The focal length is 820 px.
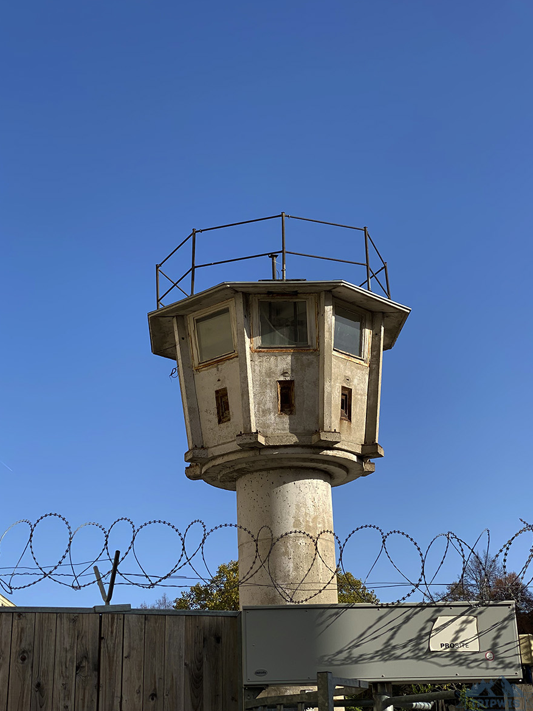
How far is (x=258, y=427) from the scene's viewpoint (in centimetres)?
1079

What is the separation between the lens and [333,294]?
11.3m

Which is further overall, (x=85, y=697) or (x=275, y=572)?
(x=275, y=572)

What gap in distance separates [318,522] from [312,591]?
91cm

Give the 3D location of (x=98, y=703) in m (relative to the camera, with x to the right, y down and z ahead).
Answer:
(-1.54, 3.20, 7.63)

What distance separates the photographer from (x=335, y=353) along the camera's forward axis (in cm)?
1126

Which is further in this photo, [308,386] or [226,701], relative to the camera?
[308,386]

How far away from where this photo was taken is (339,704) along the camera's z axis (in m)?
8.05

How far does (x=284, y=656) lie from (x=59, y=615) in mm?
2170

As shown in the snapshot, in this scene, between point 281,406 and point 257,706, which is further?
point 281,406

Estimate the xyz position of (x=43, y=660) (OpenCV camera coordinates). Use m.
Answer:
(-2.06, 2.81, 7.65)

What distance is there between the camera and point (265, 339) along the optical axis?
1114 cm

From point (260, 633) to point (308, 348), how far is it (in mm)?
4267

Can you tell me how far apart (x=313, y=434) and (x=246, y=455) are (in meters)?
0.92

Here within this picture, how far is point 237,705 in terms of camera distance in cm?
794

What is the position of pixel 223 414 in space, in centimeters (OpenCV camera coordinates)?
(-58, 80, 1116)

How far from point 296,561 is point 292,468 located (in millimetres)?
1227

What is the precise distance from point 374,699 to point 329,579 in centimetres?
256

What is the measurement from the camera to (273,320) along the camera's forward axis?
11205 mm

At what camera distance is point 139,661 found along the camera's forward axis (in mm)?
7858

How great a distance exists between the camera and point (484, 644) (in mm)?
8157
